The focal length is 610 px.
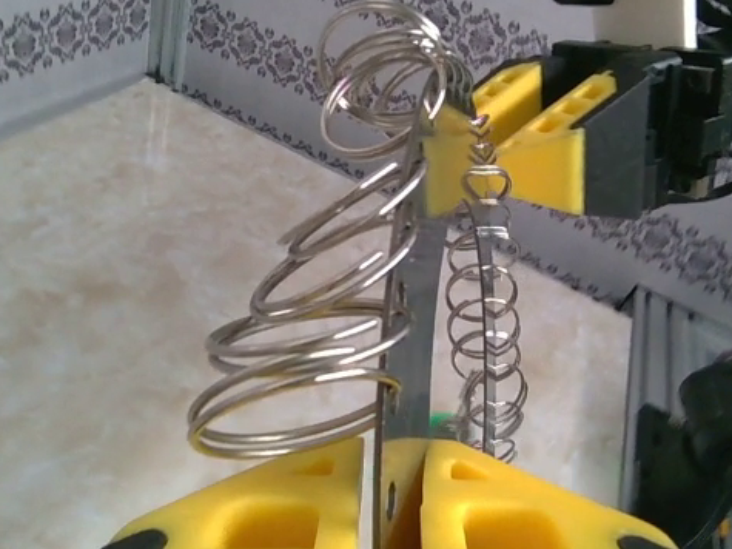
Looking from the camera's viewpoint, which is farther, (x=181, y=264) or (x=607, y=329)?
(x=607, y=329)

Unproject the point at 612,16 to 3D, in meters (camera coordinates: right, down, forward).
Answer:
(0.110, -0.115, 0.261)

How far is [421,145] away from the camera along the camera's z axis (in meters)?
0.089

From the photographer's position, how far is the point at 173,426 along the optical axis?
0.461 meters

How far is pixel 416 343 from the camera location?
0.084m

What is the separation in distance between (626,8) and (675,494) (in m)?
0.403

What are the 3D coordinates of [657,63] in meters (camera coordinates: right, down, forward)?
(0.114, -0.082, 0.229)

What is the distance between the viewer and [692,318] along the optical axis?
29.76 inches

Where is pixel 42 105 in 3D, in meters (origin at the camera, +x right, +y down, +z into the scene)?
(-0.384, -0.201, 0.720)

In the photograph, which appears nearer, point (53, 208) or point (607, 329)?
point (53, 208)

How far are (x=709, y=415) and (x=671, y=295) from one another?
1.125ft

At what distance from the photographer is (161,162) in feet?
2.278

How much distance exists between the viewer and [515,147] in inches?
8.94

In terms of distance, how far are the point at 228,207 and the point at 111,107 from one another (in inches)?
8.92

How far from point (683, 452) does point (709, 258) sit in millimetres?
327

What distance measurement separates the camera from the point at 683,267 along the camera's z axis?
0.739m

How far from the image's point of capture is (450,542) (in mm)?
64

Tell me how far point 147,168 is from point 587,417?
534mm

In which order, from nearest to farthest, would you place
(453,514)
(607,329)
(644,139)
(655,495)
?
(453,514) < (644,139) < (655,495) < (607,329)

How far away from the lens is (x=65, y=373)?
18.45 inches

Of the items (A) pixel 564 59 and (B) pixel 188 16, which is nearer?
(A) pixel 564 59

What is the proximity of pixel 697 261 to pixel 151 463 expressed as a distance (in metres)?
0.647

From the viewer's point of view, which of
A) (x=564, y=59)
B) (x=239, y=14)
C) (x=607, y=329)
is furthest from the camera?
(x=239, y=14)
